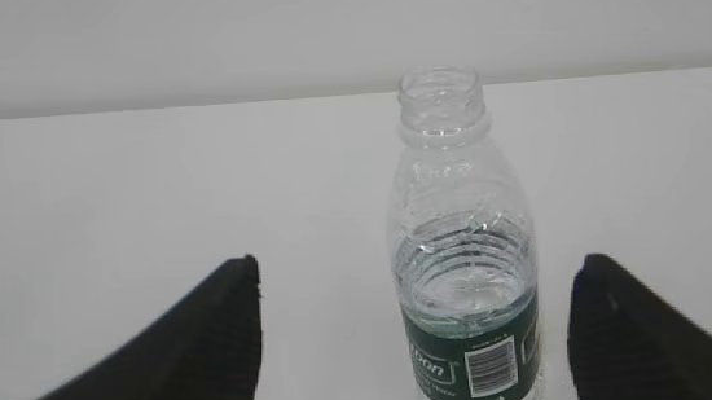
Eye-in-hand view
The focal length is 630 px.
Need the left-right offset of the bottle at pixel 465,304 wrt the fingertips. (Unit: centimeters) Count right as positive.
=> 2.2
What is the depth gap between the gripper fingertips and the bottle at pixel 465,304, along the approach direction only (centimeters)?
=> 9.4
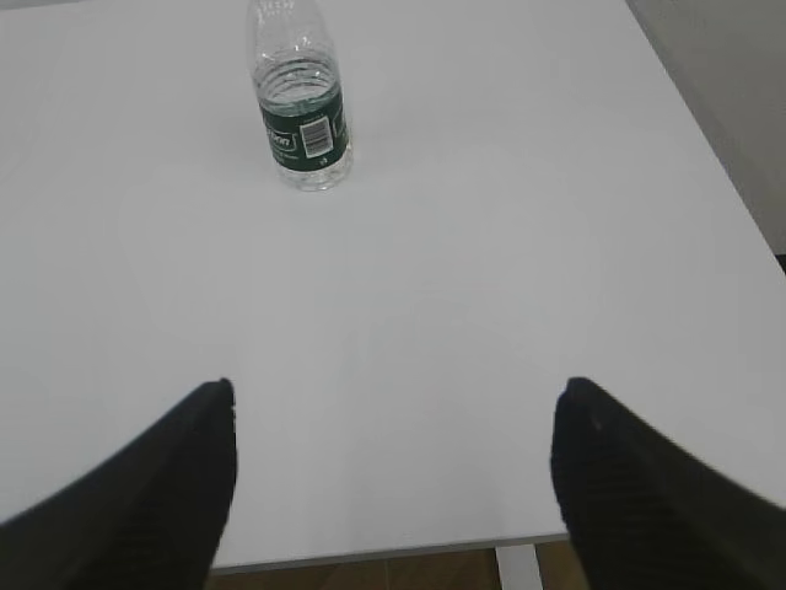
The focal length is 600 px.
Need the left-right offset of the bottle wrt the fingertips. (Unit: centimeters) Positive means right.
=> -5.4
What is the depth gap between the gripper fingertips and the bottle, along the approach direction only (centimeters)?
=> 31.3
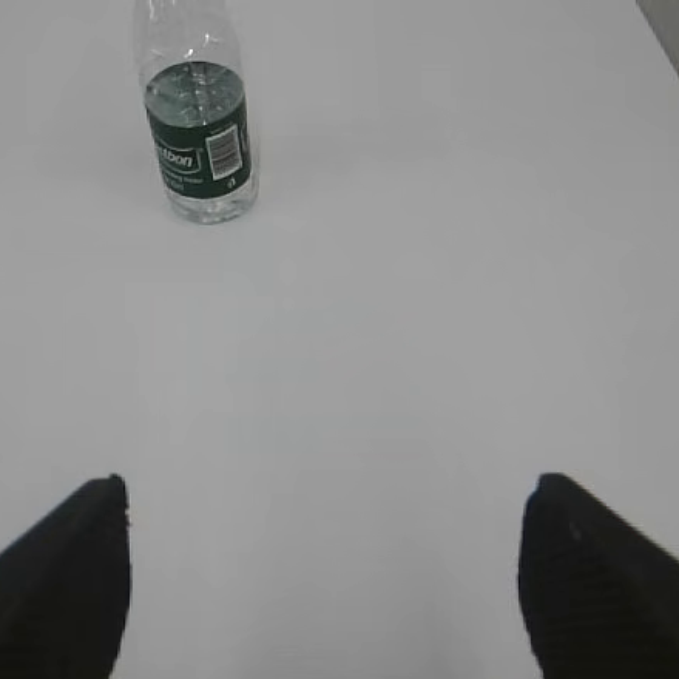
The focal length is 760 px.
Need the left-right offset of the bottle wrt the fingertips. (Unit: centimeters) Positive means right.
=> -6.1
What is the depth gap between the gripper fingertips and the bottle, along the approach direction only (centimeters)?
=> 33.6
